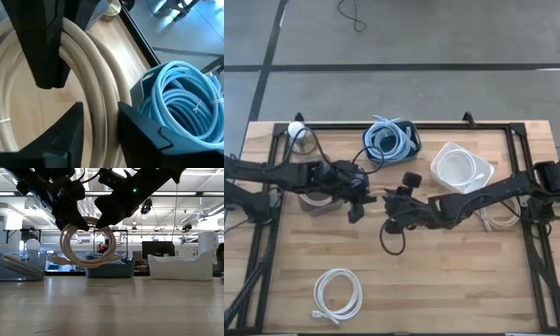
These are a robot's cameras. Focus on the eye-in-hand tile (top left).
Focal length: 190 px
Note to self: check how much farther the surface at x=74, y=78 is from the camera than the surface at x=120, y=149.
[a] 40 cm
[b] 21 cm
b
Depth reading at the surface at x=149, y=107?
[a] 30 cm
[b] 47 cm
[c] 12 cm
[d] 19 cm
a
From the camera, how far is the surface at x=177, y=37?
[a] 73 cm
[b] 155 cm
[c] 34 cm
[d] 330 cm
d
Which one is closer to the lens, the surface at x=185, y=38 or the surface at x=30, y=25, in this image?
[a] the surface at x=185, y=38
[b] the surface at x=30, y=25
b
